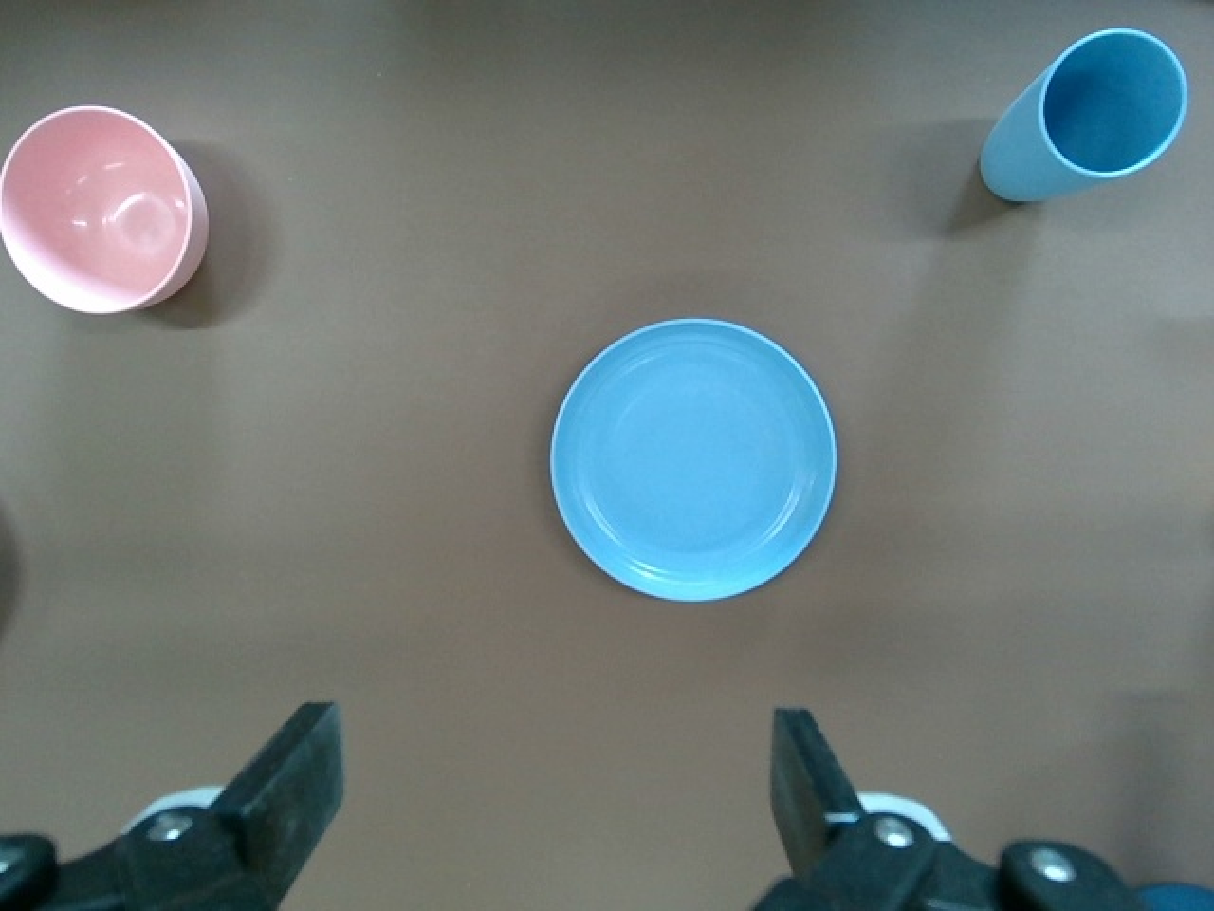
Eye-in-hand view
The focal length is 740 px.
With an aperture of 40 centimetres, is the gripper too narrow for the blue plate located at <693, 437>? Answer in JSON.

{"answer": false}

To place the pink bowl located at <103, 207> at the blue plate located at <693, 437>, which direction across the image would it travel, left or right? Answer in JSON.

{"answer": "right"}

relative to the blue cup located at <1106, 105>, is the blue plate located at <693, 437> left or right in the picture? Answer in JSON.

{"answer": "left"}

To get the blue plate located at <693, 437> onto the blue cup, is the required image direction down or up? Answer in JSON.

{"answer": "up"}

Considering only the image's vertical axis, to reach the pink bowl located at <103, 207>, which way does the blue plate located at <693, 437> need to move? Answer in JSON.

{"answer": "up"}

